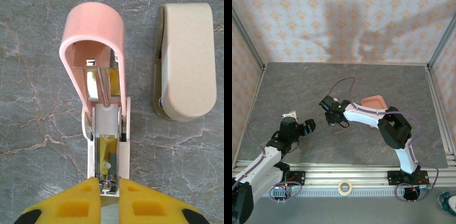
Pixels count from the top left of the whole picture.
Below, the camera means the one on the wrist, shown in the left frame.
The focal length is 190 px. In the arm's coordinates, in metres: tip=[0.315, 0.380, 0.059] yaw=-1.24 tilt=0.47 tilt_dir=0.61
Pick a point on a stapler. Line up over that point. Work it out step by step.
Stapler: pixel (103, 110)
Where the gripper would land: (116, 174)
Offset right in the image ≈ -0.006 m
Offset up in the image ≈ 0.039 m
Image right, in the arm's axes = (cos(yaw), sin(yaw)) = (cos(-1.24), sin(-1.24)) = (0.325, -0.946)
Image up, in the arm's axes = (-sin(yaw), cos(yaw)) = (0.946, 0.325)
Move = offset right × image right + offset up × image up = -0.006 × (0.325, -0.946) + 0.039 × (0.946, 0.325) = (0.035, 0.018) m
New position = tip + move = (0.315, 0.380) + (0.035, 0.018) = (0.350, 0.398) m
Length of the move = √(0.035² + 0.018²) = 0.039 m
Lined up before the move (within 0.02 m)? 0.039 ≥ 0.02, so no
